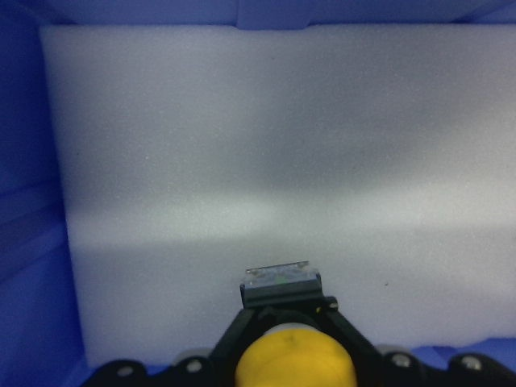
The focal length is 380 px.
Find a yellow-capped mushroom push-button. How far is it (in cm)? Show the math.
Pixel: (294, 364)
Edges: (242, 355), (349, 355)
Apparent size = 349 - 242 = 107 px
Real size ~ 3.4 cm
Distance from the camera = focal length * real size / apparent size = 380 * 3.4 / 107 = 12.1 cm
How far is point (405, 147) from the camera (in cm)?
19.3
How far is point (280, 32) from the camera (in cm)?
17.8
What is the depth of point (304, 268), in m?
0.171
